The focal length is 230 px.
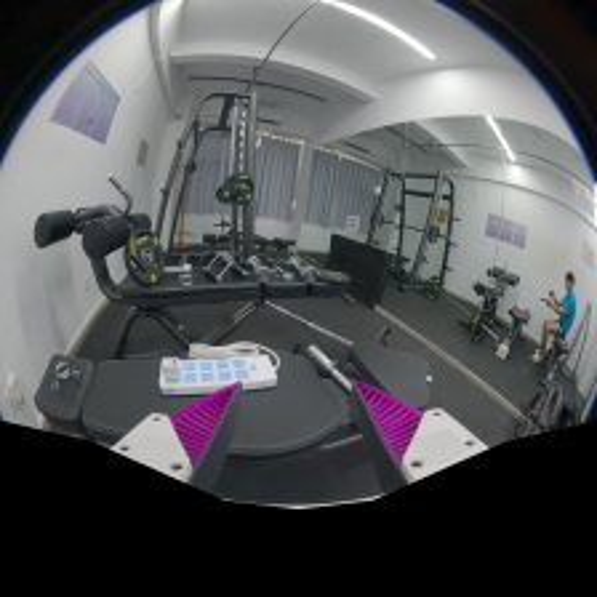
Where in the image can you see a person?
[561,321]

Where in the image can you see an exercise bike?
(494, 299)

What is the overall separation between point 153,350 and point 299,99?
4.353m

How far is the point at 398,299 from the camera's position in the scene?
319.7 centimetres

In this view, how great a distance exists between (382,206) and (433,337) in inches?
131.66

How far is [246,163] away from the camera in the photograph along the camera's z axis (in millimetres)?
1991

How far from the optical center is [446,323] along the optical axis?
2577 millimetres

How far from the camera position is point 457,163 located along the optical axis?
11.492 feet

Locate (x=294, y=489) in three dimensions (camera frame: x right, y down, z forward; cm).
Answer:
(-1.7, 77.2, 69.5)

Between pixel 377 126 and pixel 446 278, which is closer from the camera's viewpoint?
pixel 377 126

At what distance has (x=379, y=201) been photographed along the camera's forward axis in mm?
4492

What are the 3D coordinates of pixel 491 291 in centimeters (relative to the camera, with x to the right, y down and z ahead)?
(241.8, -7.2, 215.2)

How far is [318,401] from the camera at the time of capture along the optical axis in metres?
0.542

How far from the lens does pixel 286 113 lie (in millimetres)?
3454

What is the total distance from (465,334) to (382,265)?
1418 millimetres

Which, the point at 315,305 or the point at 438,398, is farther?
the point at 315,305

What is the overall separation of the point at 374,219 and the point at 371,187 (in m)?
1.306

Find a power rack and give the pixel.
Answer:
(241, 190)

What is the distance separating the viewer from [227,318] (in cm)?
125.1

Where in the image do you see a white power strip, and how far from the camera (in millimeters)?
(222,371), 538 millimeters

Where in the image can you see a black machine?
(94, 241)

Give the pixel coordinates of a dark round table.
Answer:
(294, 459)

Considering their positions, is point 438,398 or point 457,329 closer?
point 438,398
